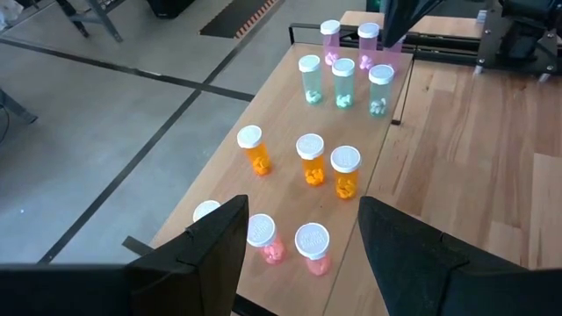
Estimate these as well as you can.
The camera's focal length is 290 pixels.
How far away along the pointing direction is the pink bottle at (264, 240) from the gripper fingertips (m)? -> I'd say 0.097 metres.
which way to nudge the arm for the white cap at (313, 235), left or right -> Looks like right.
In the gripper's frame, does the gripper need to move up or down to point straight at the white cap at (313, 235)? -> It's down in the gripper's frame.
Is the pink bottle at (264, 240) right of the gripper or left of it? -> The pink bottle at (264, 240)? left.
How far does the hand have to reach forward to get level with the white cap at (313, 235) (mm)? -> Close to 92 millimetres.
